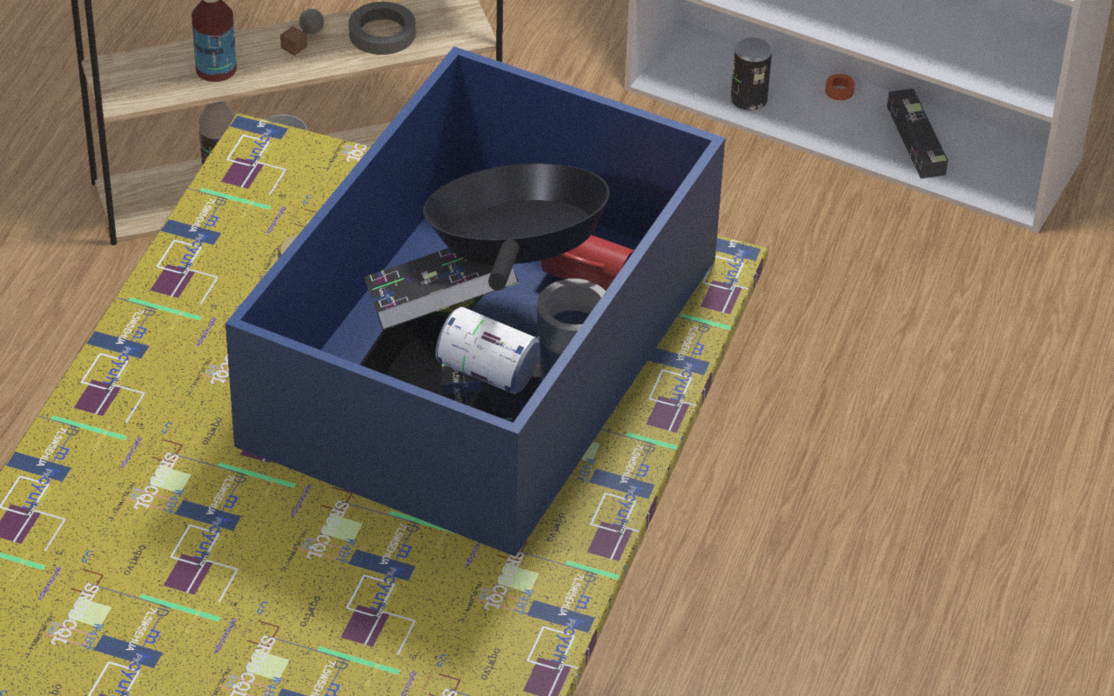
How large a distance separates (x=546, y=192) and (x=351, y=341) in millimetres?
322

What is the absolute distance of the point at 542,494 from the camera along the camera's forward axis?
377.4cm

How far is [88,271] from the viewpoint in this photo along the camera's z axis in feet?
16.862

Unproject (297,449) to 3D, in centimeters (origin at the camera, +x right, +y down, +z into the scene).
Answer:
(-32.5, 12.7, 381.9)

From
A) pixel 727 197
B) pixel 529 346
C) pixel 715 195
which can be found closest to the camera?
pixel 529 346

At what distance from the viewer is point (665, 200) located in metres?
4.092

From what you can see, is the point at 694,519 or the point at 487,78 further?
the point at 694,519

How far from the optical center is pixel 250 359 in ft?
12.284

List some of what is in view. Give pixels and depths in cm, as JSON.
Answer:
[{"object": "can", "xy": [487, 350], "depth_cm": 370.1}, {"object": "pan", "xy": [517, 214], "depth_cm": 396.8}]

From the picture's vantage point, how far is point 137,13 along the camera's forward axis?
5629 mm

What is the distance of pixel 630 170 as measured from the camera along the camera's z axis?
408.5cm

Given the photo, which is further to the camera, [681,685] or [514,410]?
[681,685]

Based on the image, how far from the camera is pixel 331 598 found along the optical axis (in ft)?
12.147

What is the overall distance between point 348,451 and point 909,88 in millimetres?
2016

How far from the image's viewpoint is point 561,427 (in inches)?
147.74

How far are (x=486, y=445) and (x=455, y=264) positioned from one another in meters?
0.334

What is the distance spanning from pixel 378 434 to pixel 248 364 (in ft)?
0.604

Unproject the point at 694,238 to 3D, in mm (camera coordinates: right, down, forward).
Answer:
(181, -144, 4014)
